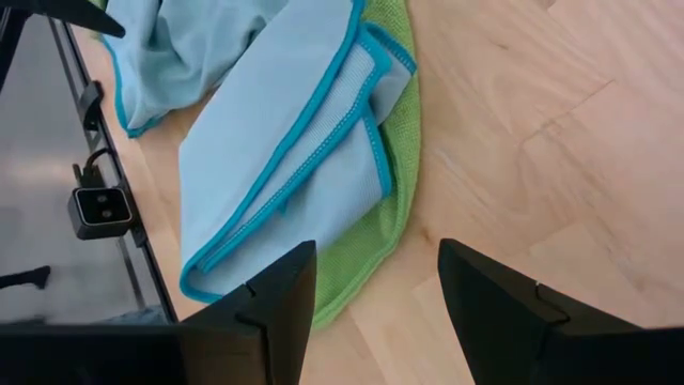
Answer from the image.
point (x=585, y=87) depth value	0.16 m
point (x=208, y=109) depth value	0.24 m
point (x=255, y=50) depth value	0.22 m
